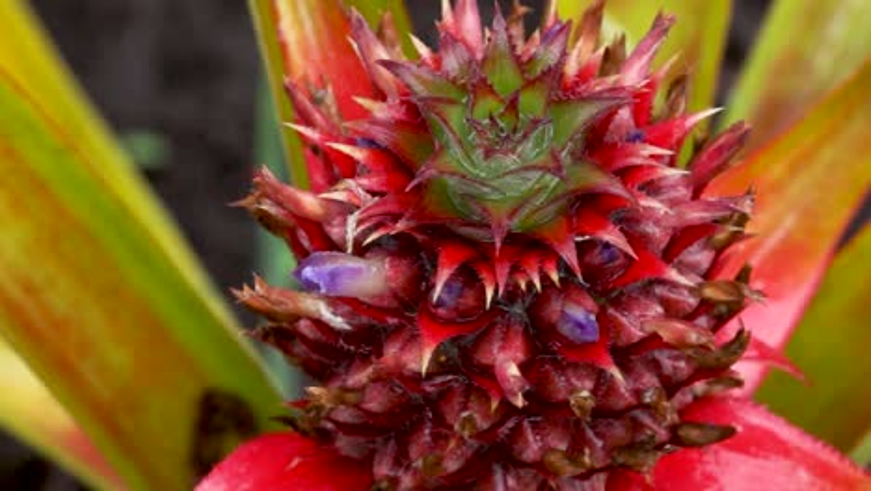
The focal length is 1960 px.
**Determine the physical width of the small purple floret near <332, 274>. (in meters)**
0.006 m

